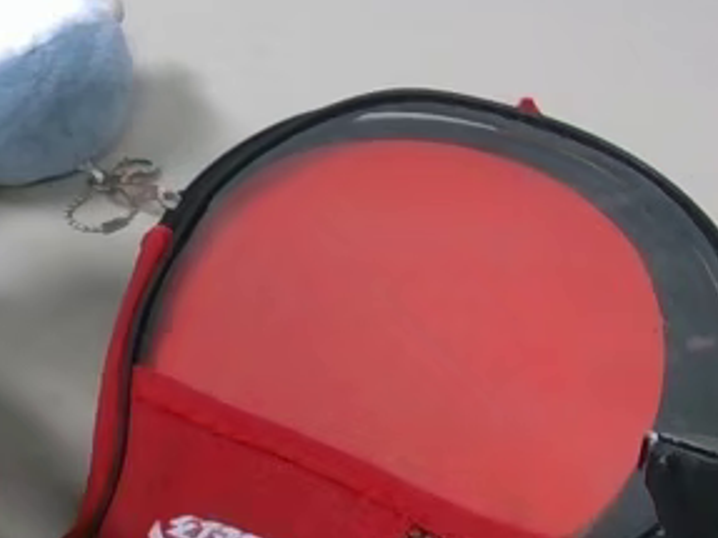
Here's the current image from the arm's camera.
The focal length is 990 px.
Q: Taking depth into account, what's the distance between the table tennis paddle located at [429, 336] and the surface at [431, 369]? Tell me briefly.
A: It comes to 0.4 inches.
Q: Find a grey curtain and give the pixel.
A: I can't find the grey curtain in this picture.
